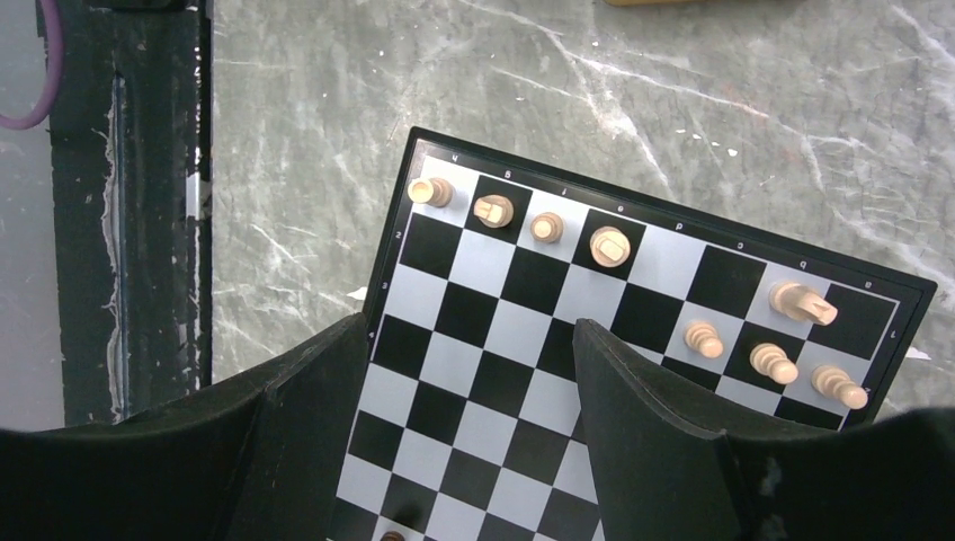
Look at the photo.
Q1. 0.014 metres forward along the gripper axis — would that still leave it short of the small light-tan wooden pawn near (x=833, y=383)?
A1. yes

Q2. In order to align with the small light-tan wooden pawn near (x=833, y=383), should the arm translate left or right?
A2. right

Q3. How far to the left or right of where the gripper is pointing is the board near (x=465, y=470)?
A3. left 0.007 metres

Q4. Range to the board near (x=465, y=470)?
A4. about 0.294 metres

